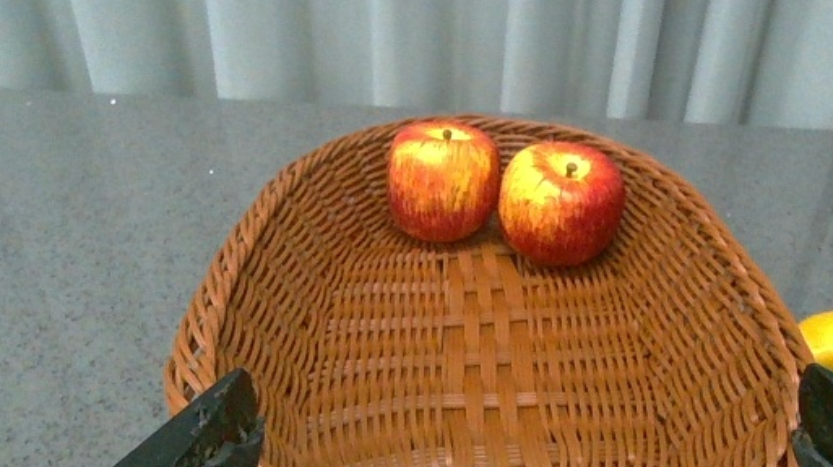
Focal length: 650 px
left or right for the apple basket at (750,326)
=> Measured against the claw, the apple basket at (750,326) lies right.
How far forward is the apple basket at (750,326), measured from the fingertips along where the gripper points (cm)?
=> Measured along the approach axis, the fingertips are short of the apple basket at (750,326) by 13.0 cm.
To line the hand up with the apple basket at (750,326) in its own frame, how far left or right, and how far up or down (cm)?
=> The in-plane displacement from the gripper axis to the apple basket at (750,326) amounts to 11.0 cm to the right and 9.1 cm down.
